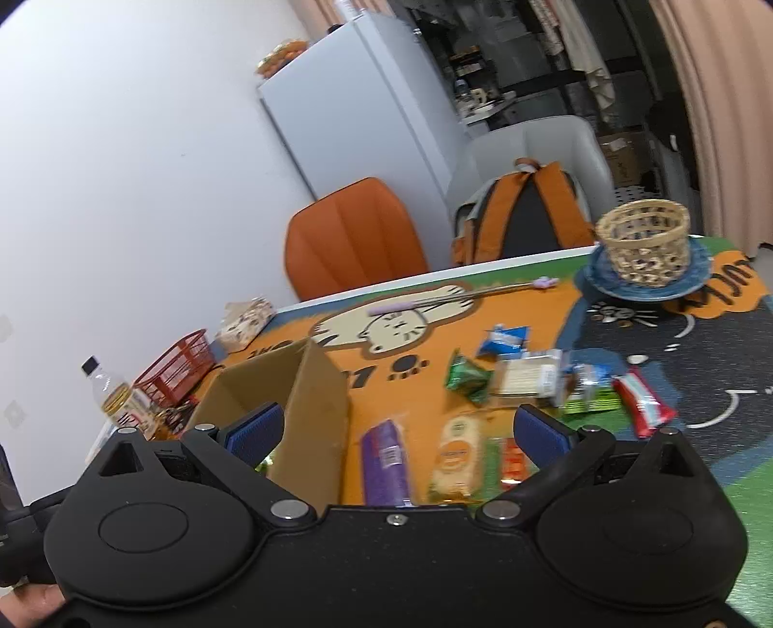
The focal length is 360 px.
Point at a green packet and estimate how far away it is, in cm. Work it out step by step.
Location: (465, 378)
Endpoints: (460, 393), (476, 364)
Size in the image = sqrt((476 - 460)^2 + (393 - 364)^2) = 33 px
Actual size ≈ 3.2 cm
Distance from the camera = focal length * actual size / size in the image = 360 * 3.2 / 33 = 34.9 cm
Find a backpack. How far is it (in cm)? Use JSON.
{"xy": [522, 212], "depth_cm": 75.5}
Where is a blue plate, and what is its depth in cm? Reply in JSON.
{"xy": [599, 273], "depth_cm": 37.5}
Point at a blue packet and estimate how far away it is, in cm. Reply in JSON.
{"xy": [503, 341], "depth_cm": 36.9}
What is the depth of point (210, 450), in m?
0.074
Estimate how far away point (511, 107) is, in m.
2.387
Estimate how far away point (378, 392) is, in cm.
43.2
